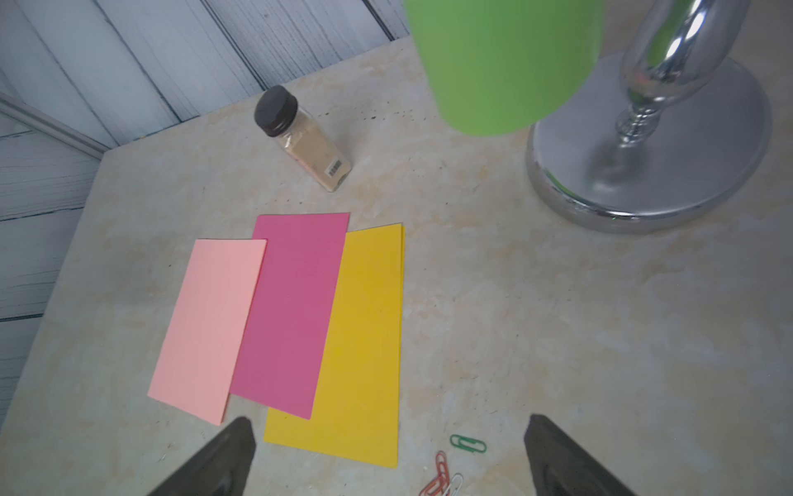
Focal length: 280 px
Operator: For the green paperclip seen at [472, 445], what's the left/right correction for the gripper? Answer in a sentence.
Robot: To line the gripper up with the green paperclip seen at [472, 445], it needs to move 6 cm right.
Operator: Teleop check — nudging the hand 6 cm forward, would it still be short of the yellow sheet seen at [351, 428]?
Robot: Yes.
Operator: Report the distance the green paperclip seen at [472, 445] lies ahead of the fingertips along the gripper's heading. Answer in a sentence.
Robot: The gripper's remaining advance to be level with the green paperclip seen at [472, 445] is 8 cm.
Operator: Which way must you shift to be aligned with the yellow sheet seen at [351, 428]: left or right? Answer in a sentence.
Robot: The side of the gripper that the yellow sheet seen at [351, 428] is on is the left.
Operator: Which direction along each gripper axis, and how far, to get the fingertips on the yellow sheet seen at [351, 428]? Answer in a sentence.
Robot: The hand-frame displacement from the fingertips to the yellow sheet seen at [351, 428] is 4 cm left, 15 cm down and 10 cm forward.
